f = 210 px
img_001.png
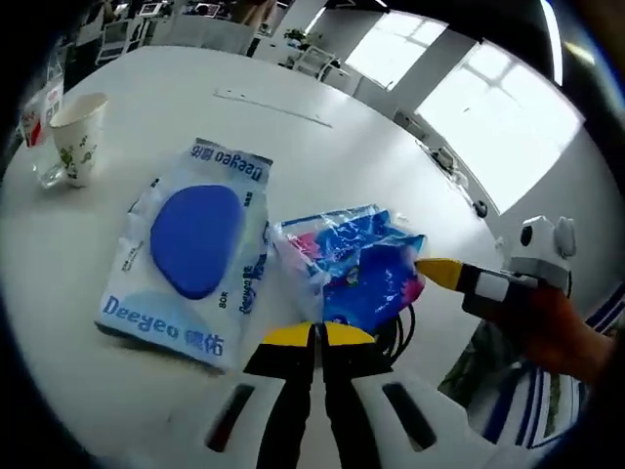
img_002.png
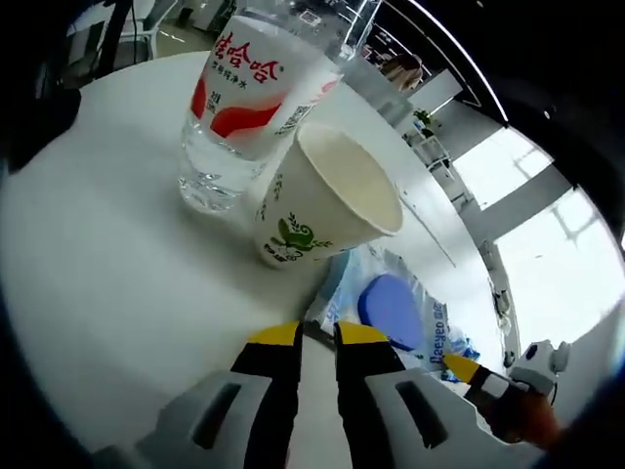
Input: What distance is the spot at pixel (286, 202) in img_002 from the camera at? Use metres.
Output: 0.095 meters
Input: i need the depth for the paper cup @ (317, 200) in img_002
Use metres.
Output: 0.084 meters
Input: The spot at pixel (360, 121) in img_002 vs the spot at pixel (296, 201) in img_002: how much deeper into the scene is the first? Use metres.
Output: 0.373 meters
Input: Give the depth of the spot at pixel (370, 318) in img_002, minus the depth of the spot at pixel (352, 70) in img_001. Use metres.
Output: -2.825 meters
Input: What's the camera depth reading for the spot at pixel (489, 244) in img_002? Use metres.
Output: 2.103 meters
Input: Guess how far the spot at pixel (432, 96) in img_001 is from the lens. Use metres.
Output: 2.028 meters
